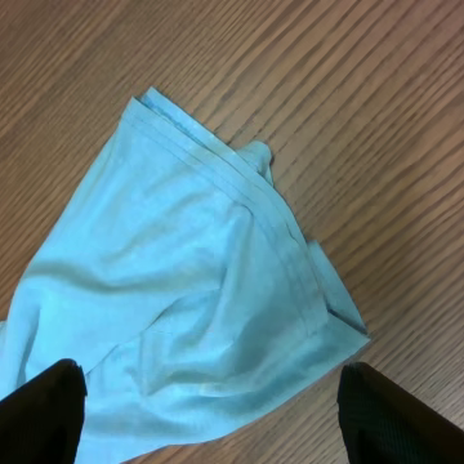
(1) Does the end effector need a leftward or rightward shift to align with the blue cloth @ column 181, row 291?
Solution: Confirmed: left.
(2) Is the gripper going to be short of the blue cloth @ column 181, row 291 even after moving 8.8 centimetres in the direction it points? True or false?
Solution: true
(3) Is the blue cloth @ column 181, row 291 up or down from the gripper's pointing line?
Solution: The gripper should go down.
